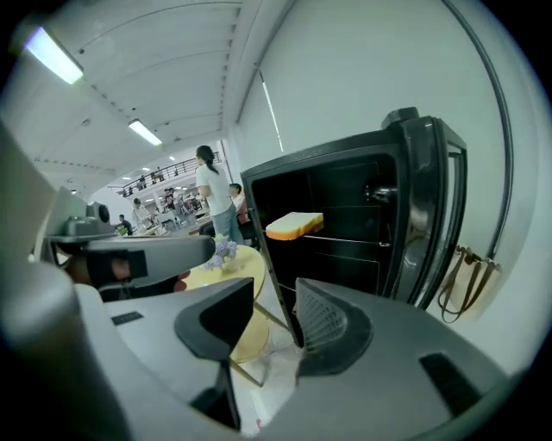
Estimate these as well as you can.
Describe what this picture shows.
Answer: A robot gripper is in front of an open black oven-like appliance with a piece of bread in it, while people stand and sit in a large white room behind.
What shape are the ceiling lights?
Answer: Long and rectangular
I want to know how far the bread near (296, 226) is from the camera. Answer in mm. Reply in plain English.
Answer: Somewhere near 290 mm.
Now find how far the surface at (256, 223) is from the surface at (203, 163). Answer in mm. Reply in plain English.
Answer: Around 1220 mm, point to point.
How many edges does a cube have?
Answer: Twelve
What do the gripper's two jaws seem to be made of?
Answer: Black plastic or rubber
